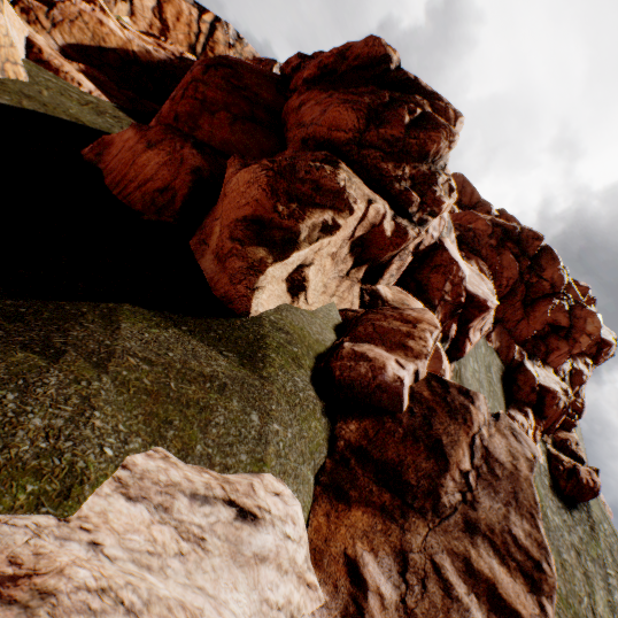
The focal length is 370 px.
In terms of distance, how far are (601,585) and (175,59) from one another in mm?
67494

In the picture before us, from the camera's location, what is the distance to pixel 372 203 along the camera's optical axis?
8066 millimetres

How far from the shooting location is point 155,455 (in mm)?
3272

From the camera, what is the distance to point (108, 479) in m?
2.86

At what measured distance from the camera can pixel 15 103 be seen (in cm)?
1624

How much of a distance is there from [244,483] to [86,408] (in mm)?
1562

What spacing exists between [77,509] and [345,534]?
2660 mm

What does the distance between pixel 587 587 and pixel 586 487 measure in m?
10.9

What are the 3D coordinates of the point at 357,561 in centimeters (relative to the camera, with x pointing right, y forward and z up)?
(50, 380, -259)

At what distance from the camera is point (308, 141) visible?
365 inches

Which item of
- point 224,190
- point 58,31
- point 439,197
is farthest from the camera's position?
point 58,31

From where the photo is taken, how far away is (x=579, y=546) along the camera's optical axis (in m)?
40.9

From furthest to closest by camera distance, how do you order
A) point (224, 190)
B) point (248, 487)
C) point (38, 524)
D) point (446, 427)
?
point (224, 190) → point (446, 427) → point (248, 487) → point (38, 524)

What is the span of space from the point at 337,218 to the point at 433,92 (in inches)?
239

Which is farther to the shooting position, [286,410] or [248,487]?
[286,410]

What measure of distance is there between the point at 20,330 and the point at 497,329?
151ft

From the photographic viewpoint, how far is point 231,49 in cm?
5478

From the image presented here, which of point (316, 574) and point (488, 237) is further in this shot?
point (488, 237)

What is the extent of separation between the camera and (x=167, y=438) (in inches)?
137

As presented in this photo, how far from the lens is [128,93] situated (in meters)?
26.1

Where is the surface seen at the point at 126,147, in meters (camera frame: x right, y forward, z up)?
(-5.77, 11.51, 5.12)

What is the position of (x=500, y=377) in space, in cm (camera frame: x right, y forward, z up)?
(2199, 4278, -782)

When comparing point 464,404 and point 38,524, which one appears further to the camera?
point 464,404
